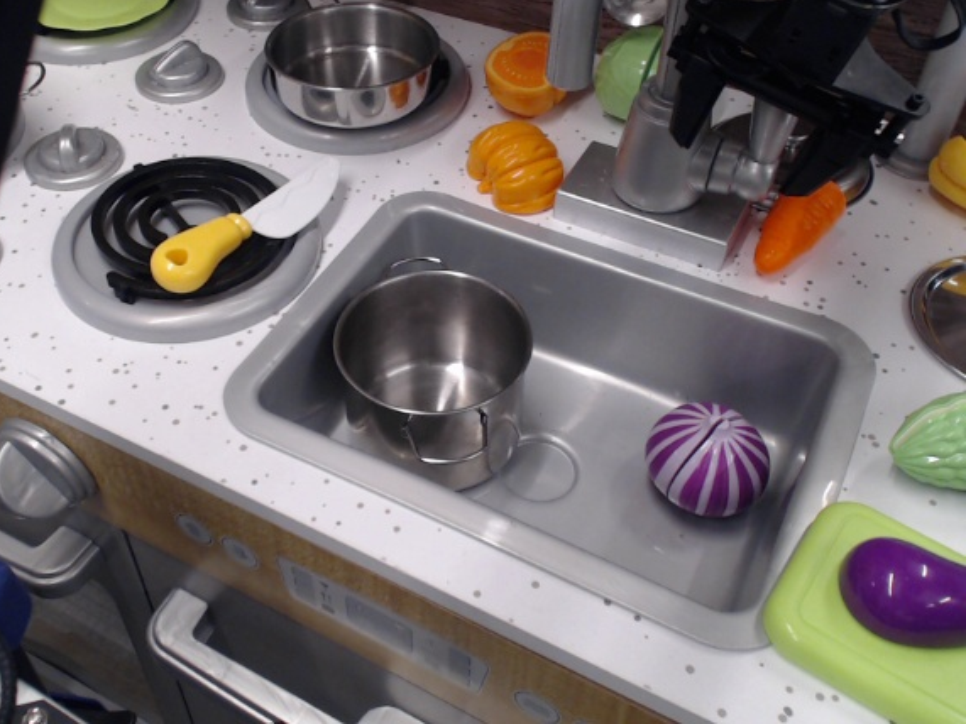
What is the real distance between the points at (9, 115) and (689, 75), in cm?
34.3
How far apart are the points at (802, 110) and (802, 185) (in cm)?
3.6
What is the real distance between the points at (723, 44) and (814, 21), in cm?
4.4
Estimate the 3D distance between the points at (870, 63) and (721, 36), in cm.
5.9
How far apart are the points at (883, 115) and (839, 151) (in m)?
0.021
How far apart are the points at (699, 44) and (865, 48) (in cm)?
6.6
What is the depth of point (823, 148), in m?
0.436
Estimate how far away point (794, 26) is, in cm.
39.4
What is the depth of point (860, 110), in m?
0.417
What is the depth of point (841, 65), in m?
0.397
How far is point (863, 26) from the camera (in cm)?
38.0
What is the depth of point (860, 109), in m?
0.420
